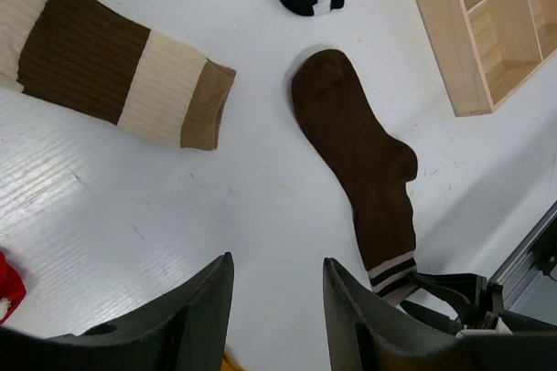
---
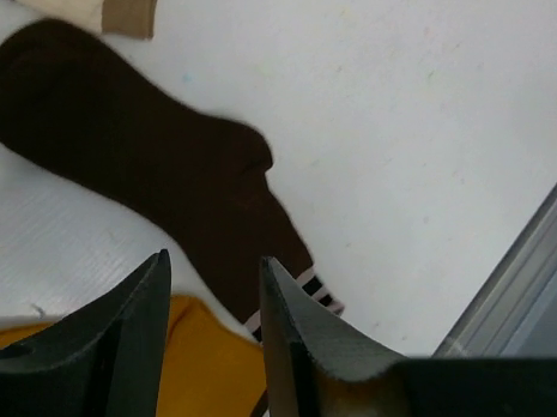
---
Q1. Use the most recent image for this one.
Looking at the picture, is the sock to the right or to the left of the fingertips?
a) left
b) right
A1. a

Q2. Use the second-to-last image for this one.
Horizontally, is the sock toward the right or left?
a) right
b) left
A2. b

